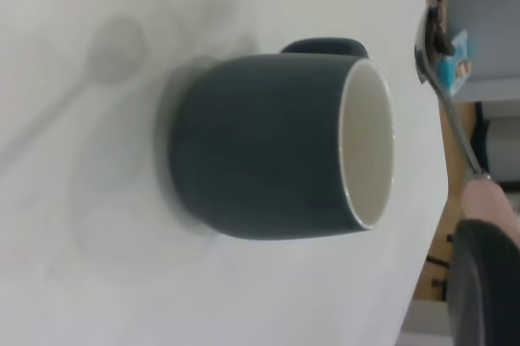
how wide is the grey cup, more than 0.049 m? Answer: yes
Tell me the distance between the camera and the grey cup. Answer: about 0.249 m
